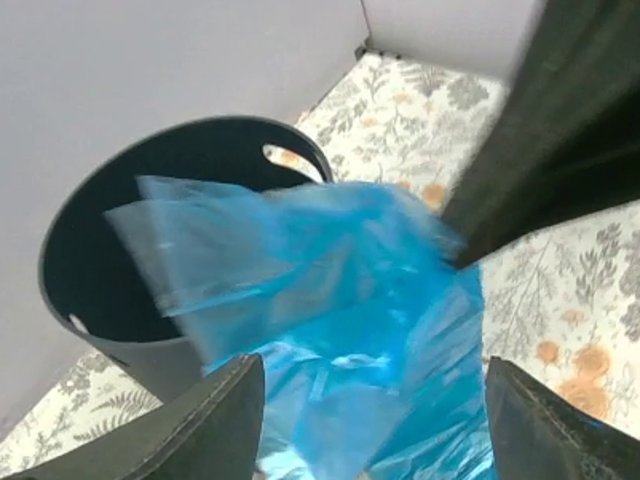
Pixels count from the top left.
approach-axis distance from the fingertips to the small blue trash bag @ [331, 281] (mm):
33
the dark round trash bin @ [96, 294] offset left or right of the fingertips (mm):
left: 197
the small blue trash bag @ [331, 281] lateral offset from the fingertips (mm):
left: 12
